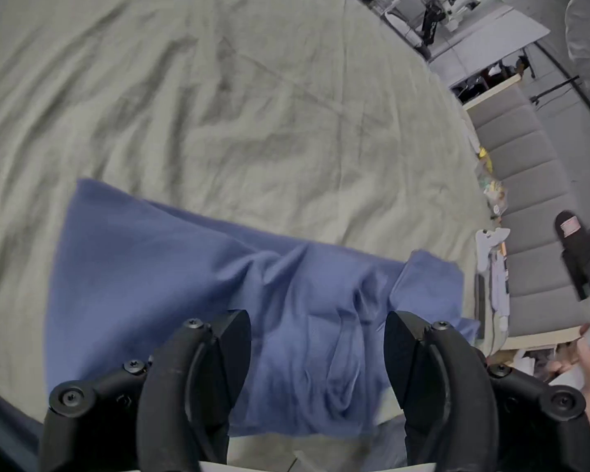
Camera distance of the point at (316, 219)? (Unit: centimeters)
21.7 cm, roughly.
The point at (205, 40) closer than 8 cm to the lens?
no
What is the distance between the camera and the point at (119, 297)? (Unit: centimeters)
Close to 10.9 cm.
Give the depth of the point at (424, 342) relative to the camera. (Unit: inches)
About 2.9 in.
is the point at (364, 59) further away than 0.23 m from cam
yes
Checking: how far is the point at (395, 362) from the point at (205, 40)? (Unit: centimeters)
Somewhere around 31.7 cm.
